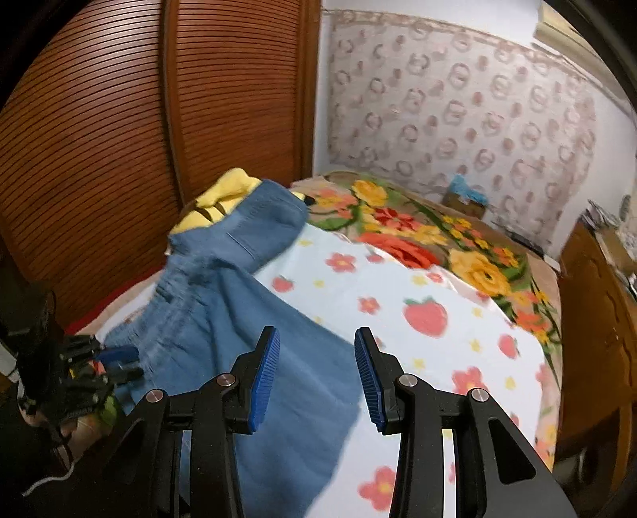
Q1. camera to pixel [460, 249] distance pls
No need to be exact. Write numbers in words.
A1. Ninety-six centimetres.

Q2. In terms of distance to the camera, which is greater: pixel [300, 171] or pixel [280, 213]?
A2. Pixel [300, 171].

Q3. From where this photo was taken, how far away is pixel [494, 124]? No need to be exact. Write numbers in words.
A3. One hundred sixteen centimetres.

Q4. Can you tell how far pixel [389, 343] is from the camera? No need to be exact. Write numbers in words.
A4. Thirty-two centimetres.

